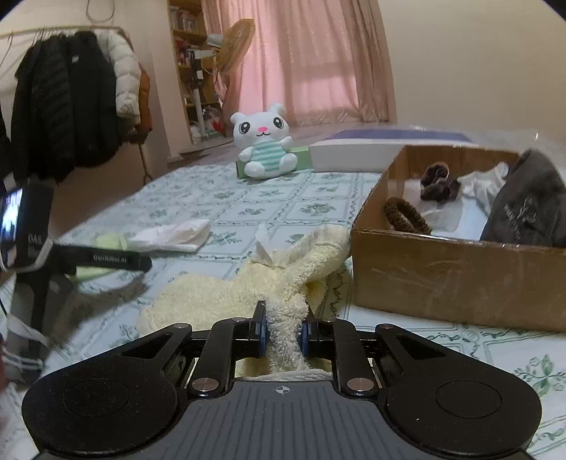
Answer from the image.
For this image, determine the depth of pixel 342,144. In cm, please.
49.4 centimeters or so.
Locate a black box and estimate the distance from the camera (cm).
I don't see a black box.
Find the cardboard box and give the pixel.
456,280
